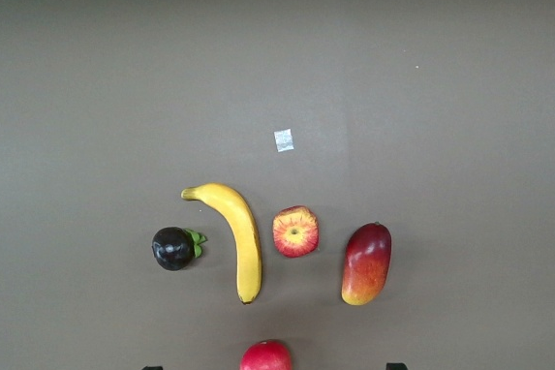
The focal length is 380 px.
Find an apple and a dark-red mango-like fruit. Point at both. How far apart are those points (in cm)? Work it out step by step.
Apple: at (294, 223), depth ≈ 50.1 cm
Dark-red mango-like fruit: at (368, 249), depth ≈ 51.1 cm
Offset in the image plane ≈ 10.6 cm
Depth offset = 51.1 - 50.1 = 1.0 cm
Straight-line distance = √(offset in the image plane² + depth offset²) = √(10.6² + 1.0²) = 10.6 cm
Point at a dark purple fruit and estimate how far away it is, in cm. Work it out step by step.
Pixel: (176, 246)
Opposite edges: (152, 244), (200, 254)
Apparent span = √((200 - 152)² + (254 - 244)²) = 49 px
True span ≈ 6.7 cm
Depth = focal length × true span / apparent span = 380 × 6.7 / 49 = 52.0 cm
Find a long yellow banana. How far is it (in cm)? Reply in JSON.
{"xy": [217, 196], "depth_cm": 52.8}
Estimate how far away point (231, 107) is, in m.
0.541
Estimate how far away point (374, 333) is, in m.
0.581
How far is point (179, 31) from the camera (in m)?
0.528
